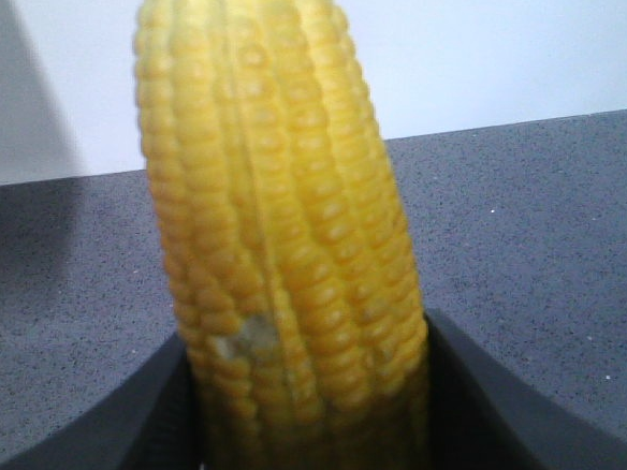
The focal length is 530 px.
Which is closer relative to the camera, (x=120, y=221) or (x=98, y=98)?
(x=98, y=98)

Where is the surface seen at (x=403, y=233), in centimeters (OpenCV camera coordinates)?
(1.7, 0.0, 9.9)

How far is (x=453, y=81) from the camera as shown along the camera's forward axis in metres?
0.547

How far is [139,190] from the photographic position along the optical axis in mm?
589

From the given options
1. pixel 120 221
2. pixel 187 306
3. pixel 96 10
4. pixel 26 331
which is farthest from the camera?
pixel 120 221

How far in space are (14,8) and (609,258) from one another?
0.562 m

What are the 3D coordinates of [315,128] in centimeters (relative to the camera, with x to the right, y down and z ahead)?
(0.0, -1.7, 8.7)

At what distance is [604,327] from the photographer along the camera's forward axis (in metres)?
0.451

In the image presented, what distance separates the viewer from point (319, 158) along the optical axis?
0.087m

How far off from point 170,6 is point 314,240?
4.4 cm

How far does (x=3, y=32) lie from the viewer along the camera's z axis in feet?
1.517

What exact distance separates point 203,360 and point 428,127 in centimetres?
54.0

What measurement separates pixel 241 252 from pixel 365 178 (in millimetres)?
25

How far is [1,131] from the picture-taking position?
54.9cm

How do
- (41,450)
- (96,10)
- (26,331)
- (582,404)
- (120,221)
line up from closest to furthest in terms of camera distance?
1. (41,450)
2. (582,404)
3. (96,10)
4. (26,331)
5. (120,221)

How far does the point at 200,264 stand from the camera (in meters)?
0.089

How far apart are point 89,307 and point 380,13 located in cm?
38.1

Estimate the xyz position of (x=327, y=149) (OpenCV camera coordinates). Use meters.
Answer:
(0.002, -0.014, 0.088)

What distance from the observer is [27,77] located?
501 millimetres

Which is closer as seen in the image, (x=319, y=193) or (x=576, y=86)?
(x=319, y=193)

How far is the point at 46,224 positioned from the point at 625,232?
1.894 ft

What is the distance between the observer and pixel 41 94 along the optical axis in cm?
51.8

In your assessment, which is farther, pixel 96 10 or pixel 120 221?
pixel 120 221
